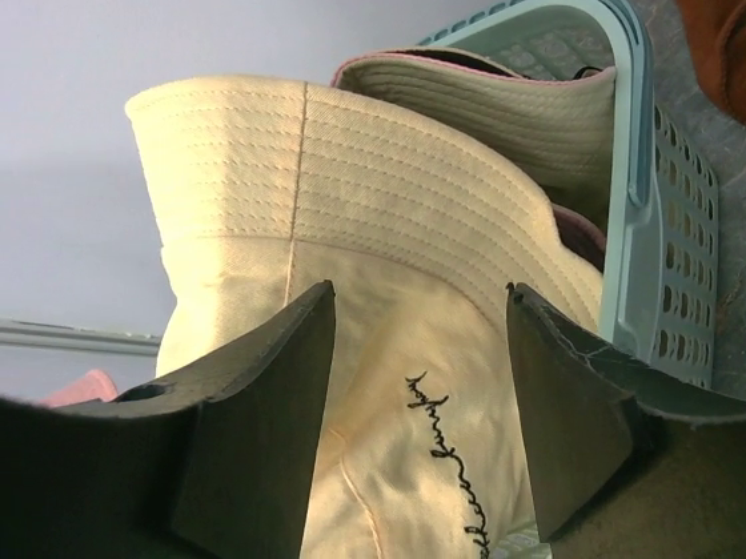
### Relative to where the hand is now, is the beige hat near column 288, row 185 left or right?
Left.

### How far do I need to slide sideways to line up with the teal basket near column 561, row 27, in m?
Right by 0.072 m.

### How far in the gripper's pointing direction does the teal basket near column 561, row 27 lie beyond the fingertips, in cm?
17.2 cm.

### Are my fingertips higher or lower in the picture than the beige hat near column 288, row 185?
Lower.

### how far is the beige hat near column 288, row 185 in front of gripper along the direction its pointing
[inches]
2.0 in.

